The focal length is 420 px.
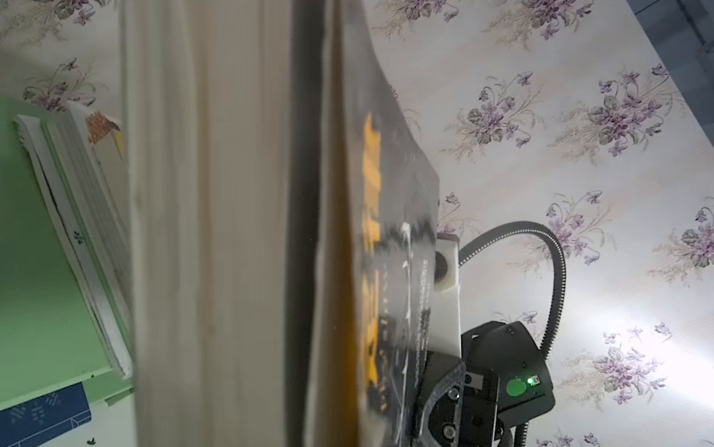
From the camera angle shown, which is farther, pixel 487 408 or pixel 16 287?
pixel 487 408

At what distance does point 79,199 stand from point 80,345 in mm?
96

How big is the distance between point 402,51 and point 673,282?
0.571 meters

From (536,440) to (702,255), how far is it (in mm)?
391

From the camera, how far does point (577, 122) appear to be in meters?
0.747

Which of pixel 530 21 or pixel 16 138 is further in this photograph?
pixel 530 21

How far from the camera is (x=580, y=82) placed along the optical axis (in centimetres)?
74.2

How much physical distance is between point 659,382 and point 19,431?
893 mm

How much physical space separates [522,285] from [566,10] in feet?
1.407

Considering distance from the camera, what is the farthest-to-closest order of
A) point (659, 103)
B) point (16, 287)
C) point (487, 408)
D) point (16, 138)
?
point (659, 103) > point (487, 408) > point (16, 138) > point (16, 287)

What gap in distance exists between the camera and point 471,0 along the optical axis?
0.743m

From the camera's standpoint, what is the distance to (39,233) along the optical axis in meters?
0.239

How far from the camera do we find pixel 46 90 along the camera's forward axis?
0.535m

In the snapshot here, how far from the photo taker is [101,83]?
0.597m

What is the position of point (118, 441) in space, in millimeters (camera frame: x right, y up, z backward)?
(-327, -279, -529)

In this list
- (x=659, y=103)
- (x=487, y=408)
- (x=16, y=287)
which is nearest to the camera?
(x=16, y=287)

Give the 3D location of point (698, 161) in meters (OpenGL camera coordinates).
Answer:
(0.530, 0.090, -0.736)

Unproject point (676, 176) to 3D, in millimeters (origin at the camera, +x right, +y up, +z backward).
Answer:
(502, 70, -740)

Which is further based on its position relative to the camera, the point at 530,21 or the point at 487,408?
the point at 530,21

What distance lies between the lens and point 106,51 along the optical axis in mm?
549

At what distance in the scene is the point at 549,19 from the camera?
0.737 m

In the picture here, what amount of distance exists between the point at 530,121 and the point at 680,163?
9.17 inches

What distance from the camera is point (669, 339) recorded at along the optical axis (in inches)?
29.70
